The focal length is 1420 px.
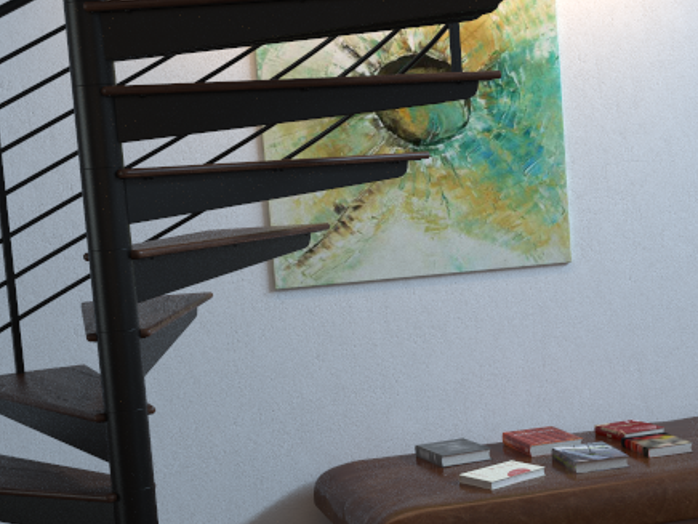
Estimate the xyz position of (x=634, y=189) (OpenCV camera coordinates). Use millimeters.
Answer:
(1058, -268, 5207)

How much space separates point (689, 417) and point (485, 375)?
0.84 metres

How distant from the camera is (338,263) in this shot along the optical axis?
4.96 meters

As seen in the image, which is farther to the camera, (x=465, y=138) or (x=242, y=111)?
(x=465, y=138)

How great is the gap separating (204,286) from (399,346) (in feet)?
2.36

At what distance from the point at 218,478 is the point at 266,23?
211 cm

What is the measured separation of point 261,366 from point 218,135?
80 cm

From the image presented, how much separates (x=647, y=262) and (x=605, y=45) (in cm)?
81

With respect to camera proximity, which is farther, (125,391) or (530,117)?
(530,117)

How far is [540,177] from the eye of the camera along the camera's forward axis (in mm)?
5112

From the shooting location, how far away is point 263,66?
4.88 m

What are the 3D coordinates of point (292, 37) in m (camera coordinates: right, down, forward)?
(-0.13, -0.52, 3.35)

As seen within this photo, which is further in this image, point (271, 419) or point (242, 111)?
point (271, 419)

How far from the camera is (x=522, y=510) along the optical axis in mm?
4204

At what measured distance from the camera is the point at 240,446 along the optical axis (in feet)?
16.2

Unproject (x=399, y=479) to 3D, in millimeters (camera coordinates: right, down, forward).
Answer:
(163, 703, 4564)

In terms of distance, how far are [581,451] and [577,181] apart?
3.55 feet

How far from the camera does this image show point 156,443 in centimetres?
487

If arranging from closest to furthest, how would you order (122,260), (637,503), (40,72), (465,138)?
(122,260) < (637,503) < (40,72) < (465,138)

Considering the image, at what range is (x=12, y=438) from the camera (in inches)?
188

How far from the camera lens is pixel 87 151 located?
3.29 m

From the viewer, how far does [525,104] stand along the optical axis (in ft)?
16.7

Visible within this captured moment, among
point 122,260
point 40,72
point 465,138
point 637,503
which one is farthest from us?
point 465,138
